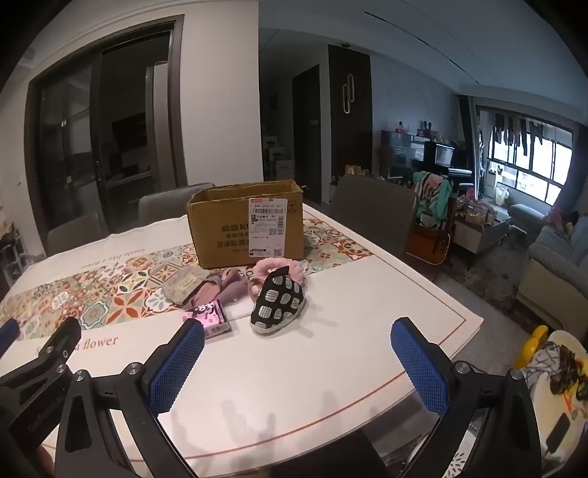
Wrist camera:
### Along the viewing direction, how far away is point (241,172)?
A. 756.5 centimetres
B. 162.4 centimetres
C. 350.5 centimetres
B. 162.4 centimetres

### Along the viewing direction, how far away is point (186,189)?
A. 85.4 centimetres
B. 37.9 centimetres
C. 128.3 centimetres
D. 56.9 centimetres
A. 85.4 centimetres

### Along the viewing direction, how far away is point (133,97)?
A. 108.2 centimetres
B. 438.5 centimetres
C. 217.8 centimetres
C. 217.8 centimetres

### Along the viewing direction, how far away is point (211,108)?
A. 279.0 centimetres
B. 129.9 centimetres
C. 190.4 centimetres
B. 129.9 centimetres

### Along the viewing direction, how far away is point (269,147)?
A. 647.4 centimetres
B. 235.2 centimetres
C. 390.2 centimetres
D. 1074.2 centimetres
C. 390.2 centimetres

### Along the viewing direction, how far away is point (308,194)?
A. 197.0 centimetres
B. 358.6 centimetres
B. 358.6 centimetres

